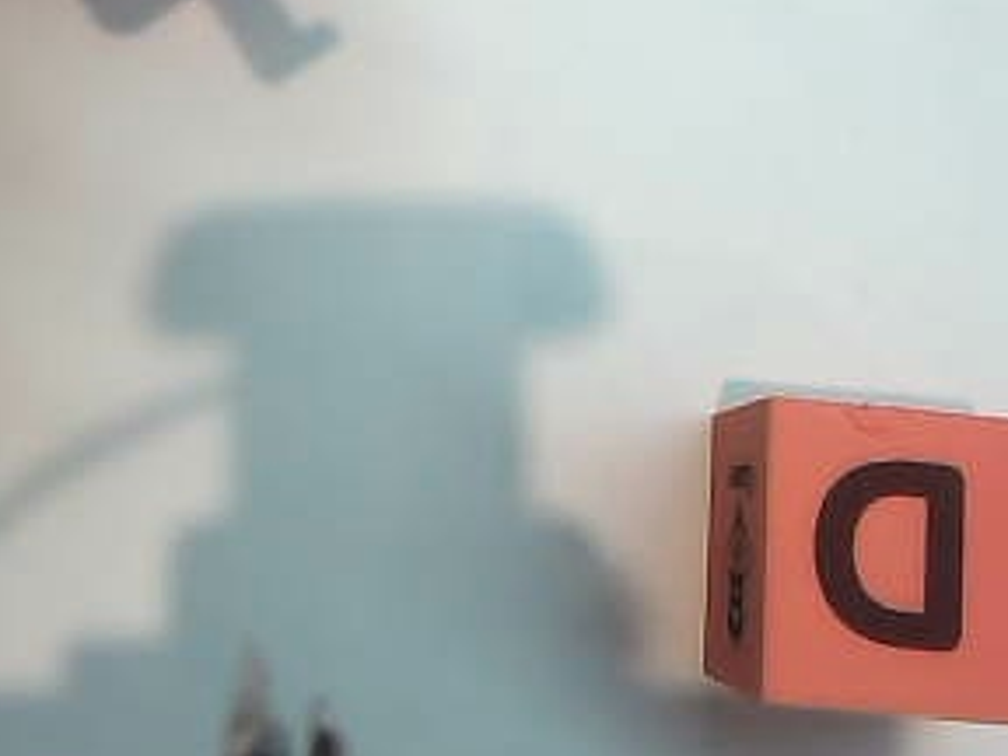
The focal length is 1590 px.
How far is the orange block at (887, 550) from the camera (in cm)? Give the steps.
Physical size: about 5.0 cm
Edges: (874, 709), (899, 409)
Size in the image = sqrt((899 - 874)^2 + (709 - 409)^2) = 301 px
Depth = focal length * physical size / size in the image = 1590 * 5.0 / 301 = 26.4 cm
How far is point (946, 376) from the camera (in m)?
0.329
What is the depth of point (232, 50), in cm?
34.1
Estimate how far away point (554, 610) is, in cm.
31.7
